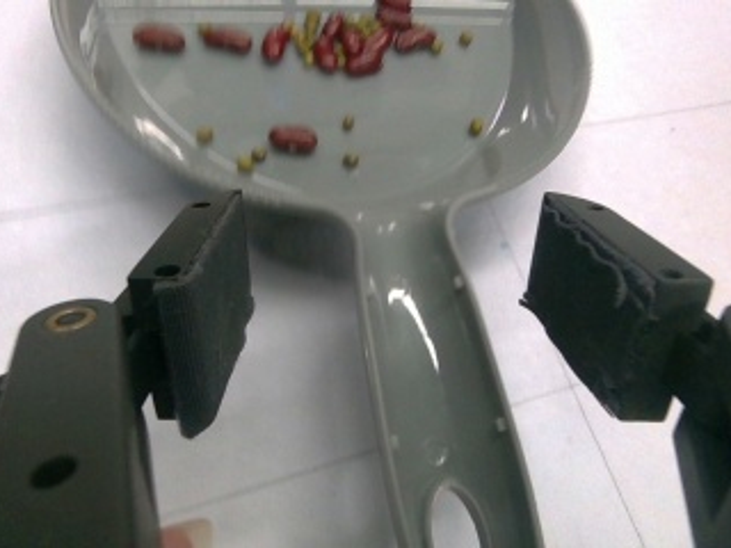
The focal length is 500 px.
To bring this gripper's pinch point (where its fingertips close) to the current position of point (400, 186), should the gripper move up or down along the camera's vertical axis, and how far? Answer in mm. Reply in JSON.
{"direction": "up", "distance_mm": 26}

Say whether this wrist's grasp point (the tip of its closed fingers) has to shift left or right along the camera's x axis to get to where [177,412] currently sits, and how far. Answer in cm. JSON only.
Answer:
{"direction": "left", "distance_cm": 3.4}

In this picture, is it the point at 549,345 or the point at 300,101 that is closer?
the point at 549,345

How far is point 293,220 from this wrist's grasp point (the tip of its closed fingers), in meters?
0.060

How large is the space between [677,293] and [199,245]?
0.232 ft

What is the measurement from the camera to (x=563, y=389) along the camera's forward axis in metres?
0.151

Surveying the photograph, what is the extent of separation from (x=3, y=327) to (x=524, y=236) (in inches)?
6.28

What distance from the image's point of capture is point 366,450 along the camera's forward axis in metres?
0.133

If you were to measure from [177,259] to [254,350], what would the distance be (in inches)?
2.71

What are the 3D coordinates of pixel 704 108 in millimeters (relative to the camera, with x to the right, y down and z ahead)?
(145, -71, 212)

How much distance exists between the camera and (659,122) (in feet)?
0.671

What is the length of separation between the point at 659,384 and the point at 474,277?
0.090 metres

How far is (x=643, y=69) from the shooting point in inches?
8.51

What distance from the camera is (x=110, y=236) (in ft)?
0.479

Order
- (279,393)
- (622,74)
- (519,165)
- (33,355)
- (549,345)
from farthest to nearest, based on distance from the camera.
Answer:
(622,74), (519,165), (549,345), (279,393), (33,355)

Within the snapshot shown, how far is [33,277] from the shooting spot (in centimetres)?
13.7

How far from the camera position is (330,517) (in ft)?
0.409

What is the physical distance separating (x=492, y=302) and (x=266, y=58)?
0.122 meters

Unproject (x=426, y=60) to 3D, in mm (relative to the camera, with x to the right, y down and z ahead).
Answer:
(24, -86, 199)

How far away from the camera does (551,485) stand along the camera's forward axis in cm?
13.8

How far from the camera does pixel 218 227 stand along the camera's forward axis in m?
0.085

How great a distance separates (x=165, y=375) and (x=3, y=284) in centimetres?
9.2

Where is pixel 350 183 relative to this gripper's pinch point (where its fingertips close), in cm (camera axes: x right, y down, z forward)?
(-0.9, -2.6, 6.1)

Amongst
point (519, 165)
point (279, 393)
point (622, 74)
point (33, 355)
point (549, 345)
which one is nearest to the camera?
point (33, 355)

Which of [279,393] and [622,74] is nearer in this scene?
[279,393]

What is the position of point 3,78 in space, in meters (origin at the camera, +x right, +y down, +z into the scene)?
(-0.120, -0.065, 0.162)

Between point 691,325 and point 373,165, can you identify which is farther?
point 373,165
